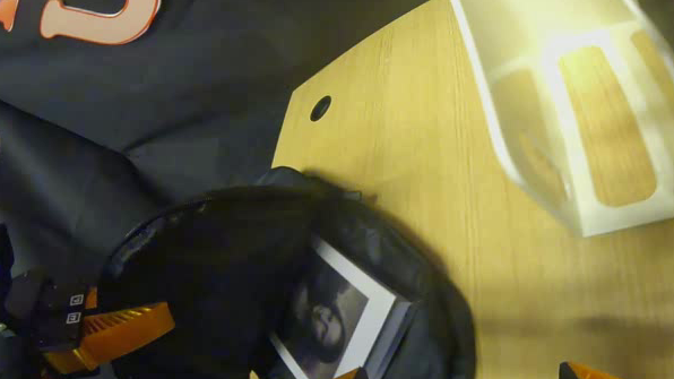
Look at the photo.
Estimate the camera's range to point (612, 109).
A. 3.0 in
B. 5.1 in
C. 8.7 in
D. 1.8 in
C
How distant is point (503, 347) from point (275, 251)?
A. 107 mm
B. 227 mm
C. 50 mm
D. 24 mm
B
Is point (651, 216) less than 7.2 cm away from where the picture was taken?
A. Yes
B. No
B
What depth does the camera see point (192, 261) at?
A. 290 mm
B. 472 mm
A
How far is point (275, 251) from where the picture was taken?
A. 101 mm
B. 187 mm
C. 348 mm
C
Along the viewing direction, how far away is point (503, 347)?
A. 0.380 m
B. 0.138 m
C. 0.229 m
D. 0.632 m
C
